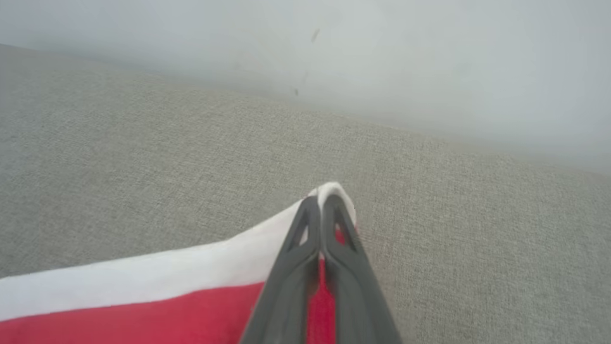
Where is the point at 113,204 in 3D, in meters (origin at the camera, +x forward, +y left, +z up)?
(0.234, 0.139, -0.024)

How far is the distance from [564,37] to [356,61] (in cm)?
23.2

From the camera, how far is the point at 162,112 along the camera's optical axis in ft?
1.017

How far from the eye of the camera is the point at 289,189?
0.241 m

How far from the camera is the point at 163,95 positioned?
32.9 centimetres

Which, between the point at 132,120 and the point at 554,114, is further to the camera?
the point at 554,114

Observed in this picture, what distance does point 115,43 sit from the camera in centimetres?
54.1

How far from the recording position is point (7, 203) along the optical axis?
0.236 metres

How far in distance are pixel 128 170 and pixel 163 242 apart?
7.9 cm

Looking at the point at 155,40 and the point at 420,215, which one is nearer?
the point at 420,215

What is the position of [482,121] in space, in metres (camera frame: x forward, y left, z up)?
(0.407, -0.241, 0.069)

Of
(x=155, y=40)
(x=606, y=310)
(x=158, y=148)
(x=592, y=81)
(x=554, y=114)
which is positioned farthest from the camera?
(x=155, y=40)

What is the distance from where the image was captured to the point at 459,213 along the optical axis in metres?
0.226

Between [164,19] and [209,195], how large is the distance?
0.359 m

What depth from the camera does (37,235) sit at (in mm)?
218

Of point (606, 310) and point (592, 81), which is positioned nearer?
point (606, 310)

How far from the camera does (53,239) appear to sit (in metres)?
0.216

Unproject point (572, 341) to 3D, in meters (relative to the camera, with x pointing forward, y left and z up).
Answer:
(0.162, -0.163, -0.103)

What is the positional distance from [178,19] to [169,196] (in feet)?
1.100

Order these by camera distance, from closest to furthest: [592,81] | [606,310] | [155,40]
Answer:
[606,310], [592,81], [155,40]

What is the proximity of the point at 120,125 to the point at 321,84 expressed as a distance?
0.266 meters

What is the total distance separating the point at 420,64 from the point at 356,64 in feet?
0.269

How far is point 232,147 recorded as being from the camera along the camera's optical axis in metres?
0.276
